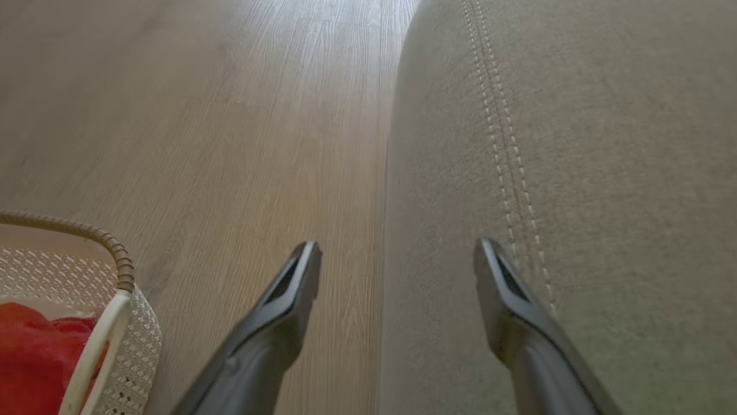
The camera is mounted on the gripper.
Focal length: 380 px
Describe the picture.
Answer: Two gripper fingers point over a wood-look floor and a greyish upholstered surface with a double line of stitching, with a pale woven basket holding red cloth at the lower left.
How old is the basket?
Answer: The photo doesn't show how old the basket is, so I can't tell.
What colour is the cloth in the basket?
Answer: The cloth in the basket is red.
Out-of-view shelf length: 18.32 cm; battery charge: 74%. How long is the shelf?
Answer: The shelf is 18.32 cm long.
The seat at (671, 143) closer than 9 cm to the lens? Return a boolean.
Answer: false
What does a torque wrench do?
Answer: A torque wrench tightens a bolt or nut to a set torque.
